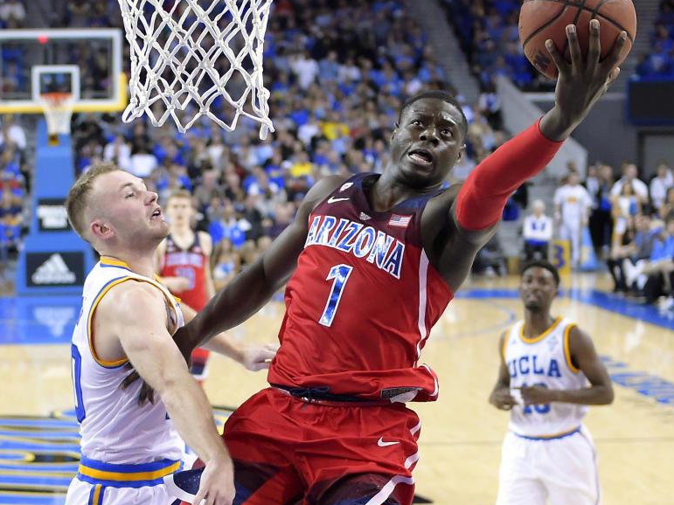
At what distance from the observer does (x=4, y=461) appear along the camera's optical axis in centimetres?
675

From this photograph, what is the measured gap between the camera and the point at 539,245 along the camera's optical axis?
17.0m

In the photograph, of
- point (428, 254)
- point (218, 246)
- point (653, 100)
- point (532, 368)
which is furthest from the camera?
point (653, 100)

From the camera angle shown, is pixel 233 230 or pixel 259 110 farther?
pixel 233 230

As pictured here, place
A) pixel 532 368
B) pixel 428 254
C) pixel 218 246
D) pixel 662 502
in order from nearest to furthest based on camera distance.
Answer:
pixel 428 254 → pixel 532 368 → pixel 662 502 → pixel 218 246

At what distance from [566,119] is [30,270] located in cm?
1303

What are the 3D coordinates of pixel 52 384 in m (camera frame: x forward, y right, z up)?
(9.12, -2.51, -1.17)

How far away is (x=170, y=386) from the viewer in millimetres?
3020

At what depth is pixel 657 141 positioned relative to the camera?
2230 centimetres

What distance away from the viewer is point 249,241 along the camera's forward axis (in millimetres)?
15466

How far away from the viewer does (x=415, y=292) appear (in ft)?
9.92

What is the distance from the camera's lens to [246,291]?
338 centimetres

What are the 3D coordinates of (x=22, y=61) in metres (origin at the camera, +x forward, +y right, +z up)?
(18.49, -5.66, 3.44)

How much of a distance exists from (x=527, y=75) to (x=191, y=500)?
20.3 m

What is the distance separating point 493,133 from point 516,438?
15.1m

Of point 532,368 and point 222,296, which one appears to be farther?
point 532,368

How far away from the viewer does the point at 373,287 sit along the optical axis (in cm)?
300

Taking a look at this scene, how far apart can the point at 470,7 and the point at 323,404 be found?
21.6m

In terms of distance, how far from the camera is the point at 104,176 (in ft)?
11.8

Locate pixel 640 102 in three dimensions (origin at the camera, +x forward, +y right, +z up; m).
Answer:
(21.73, 6.43, 3.18)

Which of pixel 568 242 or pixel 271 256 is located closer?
pixel 271 256

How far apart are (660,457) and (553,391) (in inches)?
98.6

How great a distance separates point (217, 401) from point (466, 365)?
113 inches
